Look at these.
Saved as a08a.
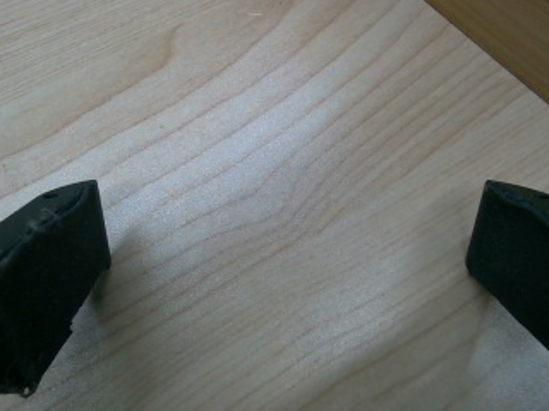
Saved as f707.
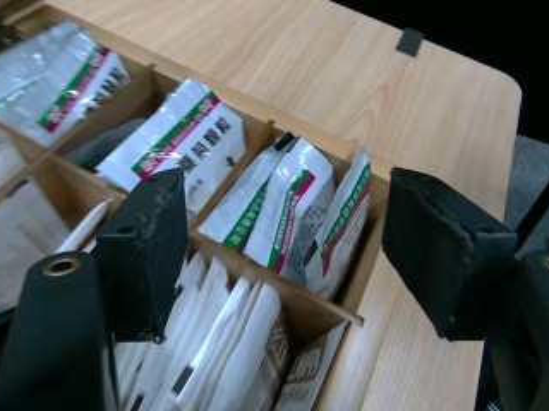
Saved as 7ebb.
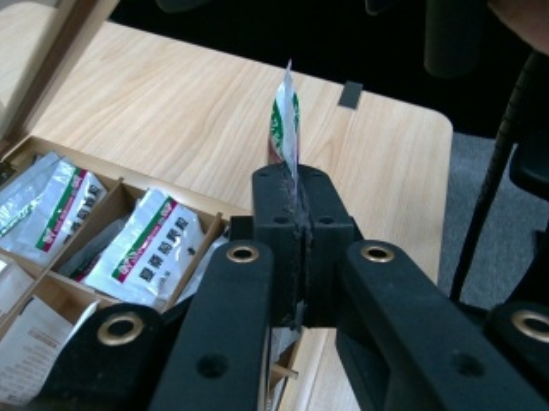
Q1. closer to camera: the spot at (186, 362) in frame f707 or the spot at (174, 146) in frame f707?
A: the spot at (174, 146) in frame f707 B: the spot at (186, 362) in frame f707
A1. B

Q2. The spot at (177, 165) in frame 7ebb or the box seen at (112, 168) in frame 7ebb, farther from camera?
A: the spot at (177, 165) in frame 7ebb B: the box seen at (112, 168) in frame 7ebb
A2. A

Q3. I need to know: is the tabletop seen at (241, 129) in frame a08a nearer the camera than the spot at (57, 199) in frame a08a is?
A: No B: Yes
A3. A

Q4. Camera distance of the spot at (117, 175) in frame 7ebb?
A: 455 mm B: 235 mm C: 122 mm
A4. B

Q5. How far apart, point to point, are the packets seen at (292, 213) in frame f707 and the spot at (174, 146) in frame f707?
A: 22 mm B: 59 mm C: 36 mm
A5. B

